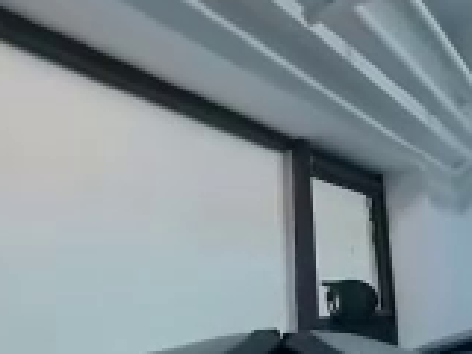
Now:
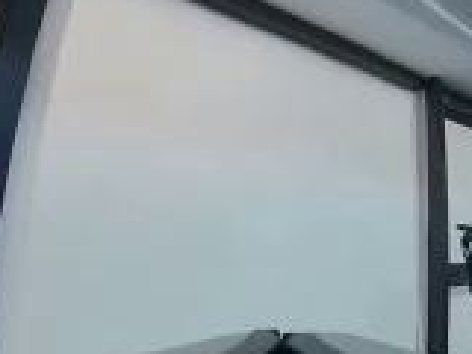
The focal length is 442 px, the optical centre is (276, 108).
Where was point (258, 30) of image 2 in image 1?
[124, 93]
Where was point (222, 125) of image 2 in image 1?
[85, 188]
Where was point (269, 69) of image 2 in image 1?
[135, 132]
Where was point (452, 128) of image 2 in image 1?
[319, 186]
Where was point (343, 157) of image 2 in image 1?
[208, 218]
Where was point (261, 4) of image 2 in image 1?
[128, 68]
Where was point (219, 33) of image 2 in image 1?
[85, 96]
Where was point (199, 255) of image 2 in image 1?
[60, 320]
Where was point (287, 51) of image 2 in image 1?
[153, 114]
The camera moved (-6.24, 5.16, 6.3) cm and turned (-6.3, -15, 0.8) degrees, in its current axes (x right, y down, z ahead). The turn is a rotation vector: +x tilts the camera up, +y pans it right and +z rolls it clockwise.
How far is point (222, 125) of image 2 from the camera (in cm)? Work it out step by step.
In image 1: (85, 188)
Lens distortion: too large to triangulate
Depth by eye: about 134.9 cm
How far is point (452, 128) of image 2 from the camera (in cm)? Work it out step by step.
In image 1: (319, 186)
Lens distortion: too large to triangulate
Depth by eye: about 211.9 cm
